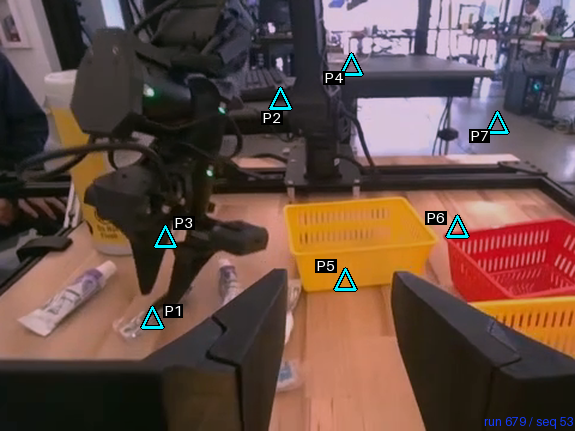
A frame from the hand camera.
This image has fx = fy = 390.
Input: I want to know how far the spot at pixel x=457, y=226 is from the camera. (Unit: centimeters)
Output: 52.6 cm.
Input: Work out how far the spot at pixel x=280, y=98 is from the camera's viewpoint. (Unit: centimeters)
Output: 102.0 cm.
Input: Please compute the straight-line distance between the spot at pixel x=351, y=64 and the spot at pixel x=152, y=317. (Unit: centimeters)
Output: 87.0 cm.
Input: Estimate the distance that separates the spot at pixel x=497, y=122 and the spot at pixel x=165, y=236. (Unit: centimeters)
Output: 461.8 cm.
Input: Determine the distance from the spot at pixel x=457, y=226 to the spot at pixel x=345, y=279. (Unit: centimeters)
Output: 21.5 cm.
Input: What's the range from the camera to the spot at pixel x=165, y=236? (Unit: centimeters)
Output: 38.9 cm.
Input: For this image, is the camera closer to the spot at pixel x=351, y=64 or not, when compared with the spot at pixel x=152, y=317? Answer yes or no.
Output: No.
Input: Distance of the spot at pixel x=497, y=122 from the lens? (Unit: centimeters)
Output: 416.6 cm.
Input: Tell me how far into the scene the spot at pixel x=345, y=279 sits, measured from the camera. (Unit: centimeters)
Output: 40.9 cm.
